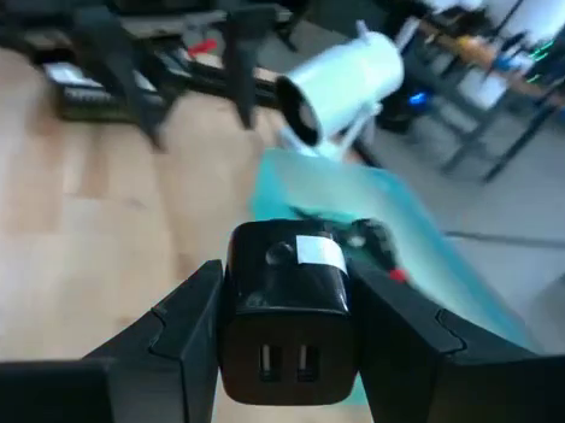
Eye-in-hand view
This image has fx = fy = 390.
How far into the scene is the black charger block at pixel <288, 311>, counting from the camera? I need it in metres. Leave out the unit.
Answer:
0.084
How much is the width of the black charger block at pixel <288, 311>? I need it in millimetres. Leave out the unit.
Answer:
29
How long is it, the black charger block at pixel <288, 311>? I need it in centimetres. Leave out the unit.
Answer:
4.6
